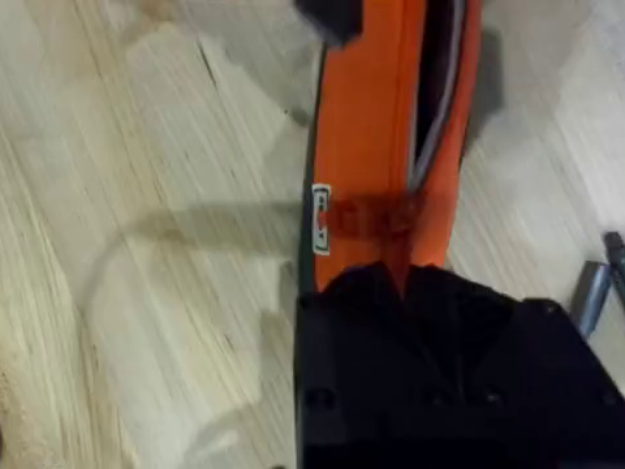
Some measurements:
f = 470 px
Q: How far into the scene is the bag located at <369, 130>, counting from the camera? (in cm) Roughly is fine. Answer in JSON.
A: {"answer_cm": 20}
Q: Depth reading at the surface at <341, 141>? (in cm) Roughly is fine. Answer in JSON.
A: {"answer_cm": 21}
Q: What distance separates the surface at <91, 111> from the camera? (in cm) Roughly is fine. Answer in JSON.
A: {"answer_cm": 30}
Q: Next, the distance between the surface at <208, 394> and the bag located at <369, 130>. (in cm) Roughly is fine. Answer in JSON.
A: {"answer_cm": 19}
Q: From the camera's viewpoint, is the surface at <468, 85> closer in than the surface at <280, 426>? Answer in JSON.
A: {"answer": true}
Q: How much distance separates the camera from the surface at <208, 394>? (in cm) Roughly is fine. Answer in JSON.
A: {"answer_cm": 29}
